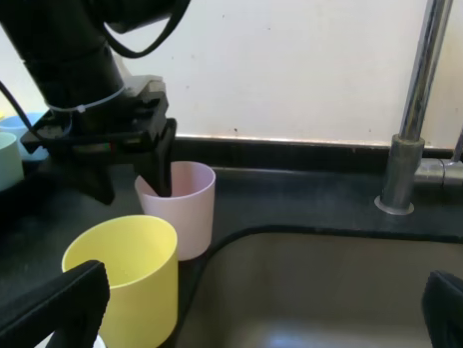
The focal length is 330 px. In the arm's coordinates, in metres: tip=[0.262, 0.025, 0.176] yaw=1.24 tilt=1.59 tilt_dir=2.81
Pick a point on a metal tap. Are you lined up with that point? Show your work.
Metal tap: at (420, 98)
Where the gripper would land if it went straight down: below the image
Error right in the image ≈ 0.158 m
Error up in the image ≈ 0.278 m
Image right, in the arm's axes = (cos(yaw), sin(yaw)) = (cos(1.24), sin(1.24)) = (0.325, 0.946)
Image up, in the arm's axes = (-sin(yaw), cos(yaw)) = (-0.946, 0.325)
Move = error right * image right + error up * image up = 0.158 * (0.325, 0.946) + 0.278 * (-0.946, 0.325) = (-0.212, 0.240) m
Target = tip + move = (0.262, 0.025) + (-0.212, 0.240) = (0.050, 0.265) m
Length of the move = sqrt((-0.212)^2 + 0.240^2) = 0.320 m
Lined up (within 0.02 m)? 0.320 >= 0.02, so no
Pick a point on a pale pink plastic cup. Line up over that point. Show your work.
Pale pink plastic cup: at (183, 218)
Where the gripper would land if it went straight down: below the image
Error right in the image ≈ -0.084 m
Error up in the image ≈ 0.170 m
Image right, in the arm's axes = (cos(yaw), sin(yaw)) = (cos(1.24), sin(1.24)) = (0.325, 0.946)
Image up, in the arm's axes = (-sin(yaw), cos(yaw)) = (-0.946, 0.325)
Move = error right * image right + error up * image up = -0.084 * (0.325, 0.946) + 0.170 * (-0.946, 0.325) = (-0.188, -0.024) m
Target = tip + move = (0.262, 0.025) + (-0.188, -0.024) = (0.074, 0.001) m
Length of the move = sqrt((-0.188)^2 + (-0.024)^2) = 0.190 m
Already lined up (within 0.02 m)? 0.190 >= 0.02, so no
